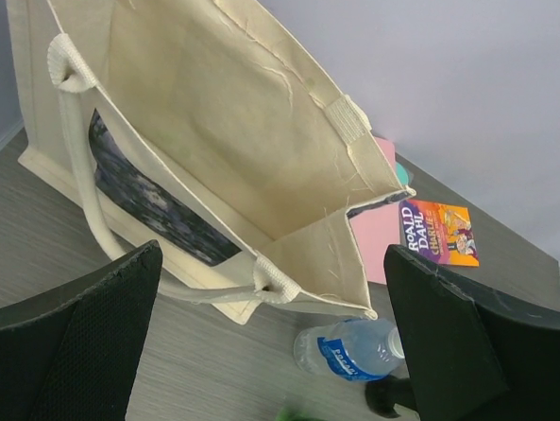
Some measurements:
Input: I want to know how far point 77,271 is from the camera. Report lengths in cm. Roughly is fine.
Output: Point 77,271 lies at roughly 45 centimetres from the camera.
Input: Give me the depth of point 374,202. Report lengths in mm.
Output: Measured from the camera, point 374,202 is 301 millimetres away.
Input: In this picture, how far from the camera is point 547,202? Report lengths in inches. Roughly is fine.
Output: From the viewpoint of this photo, point 547,202 is 30 inches away.
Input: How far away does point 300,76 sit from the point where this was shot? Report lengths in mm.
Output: Point 300,76 is at a depth of 338 millimetres.
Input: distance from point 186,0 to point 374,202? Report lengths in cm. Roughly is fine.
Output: The distance separating point 186,0 and point 374,202 is roughly 25 centimetres.
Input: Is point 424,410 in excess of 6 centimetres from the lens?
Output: Yes
